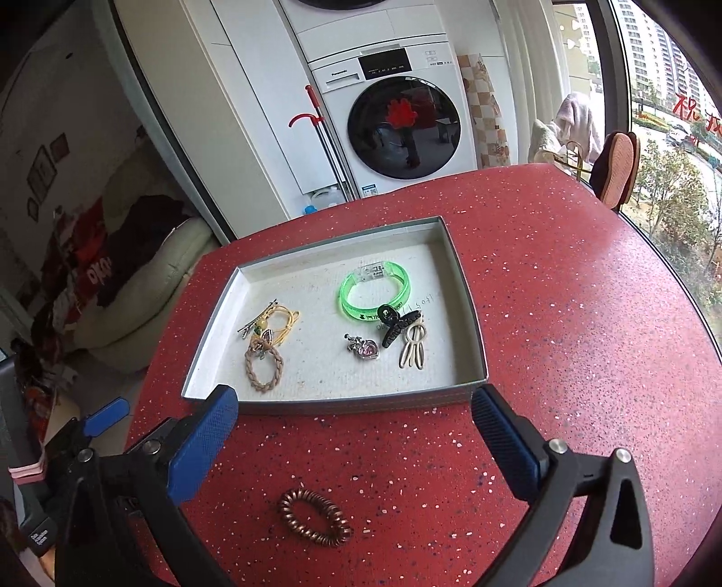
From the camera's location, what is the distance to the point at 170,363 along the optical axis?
351 millimetres

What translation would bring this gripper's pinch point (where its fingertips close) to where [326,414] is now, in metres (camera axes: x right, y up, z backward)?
(-0.024, -0.053, -0.093)

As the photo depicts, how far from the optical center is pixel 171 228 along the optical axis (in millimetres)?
1040

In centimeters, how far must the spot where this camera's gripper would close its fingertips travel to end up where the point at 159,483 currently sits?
9.7

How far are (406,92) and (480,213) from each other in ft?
3.044

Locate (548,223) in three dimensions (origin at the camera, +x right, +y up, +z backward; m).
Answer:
(0.257, 0.112, -0.288)

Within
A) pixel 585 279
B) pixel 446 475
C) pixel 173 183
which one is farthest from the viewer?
pixel 173 183

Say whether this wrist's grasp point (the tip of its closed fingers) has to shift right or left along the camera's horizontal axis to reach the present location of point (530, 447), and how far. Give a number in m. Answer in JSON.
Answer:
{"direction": "right", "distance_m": 0.052}

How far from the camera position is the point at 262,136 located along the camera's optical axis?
93.2 cm

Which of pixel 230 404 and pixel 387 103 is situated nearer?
pixel 230 404

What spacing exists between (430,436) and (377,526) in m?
0.080

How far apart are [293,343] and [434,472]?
0.189m

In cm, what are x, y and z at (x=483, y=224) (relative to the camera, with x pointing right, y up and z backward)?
(17.0, 11.0, -32.6)

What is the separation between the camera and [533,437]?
0.067m

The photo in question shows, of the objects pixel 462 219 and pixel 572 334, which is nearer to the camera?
pixel 572 334

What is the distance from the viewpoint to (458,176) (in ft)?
1.396

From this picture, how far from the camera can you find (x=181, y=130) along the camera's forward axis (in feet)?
2.356

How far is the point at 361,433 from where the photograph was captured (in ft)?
0.681

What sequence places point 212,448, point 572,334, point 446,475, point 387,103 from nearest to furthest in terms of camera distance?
1. point 212,448
2. point 446,475
3. point 572,334
4. point 387,103

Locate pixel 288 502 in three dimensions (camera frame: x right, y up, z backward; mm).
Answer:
(-49, -144, -165)

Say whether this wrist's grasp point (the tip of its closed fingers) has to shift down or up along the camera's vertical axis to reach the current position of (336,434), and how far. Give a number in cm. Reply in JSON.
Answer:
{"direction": "down", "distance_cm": 6.8}

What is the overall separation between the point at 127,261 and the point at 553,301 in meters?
1.439

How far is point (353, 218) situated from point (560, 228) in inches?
12.41

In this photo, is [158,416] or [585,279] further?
[158,416]

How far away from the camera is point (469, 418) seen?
18.6 centimetres

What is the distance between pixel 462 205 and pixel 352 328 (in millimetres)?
253

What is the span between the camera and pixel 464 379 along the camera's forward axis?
204 millimetres
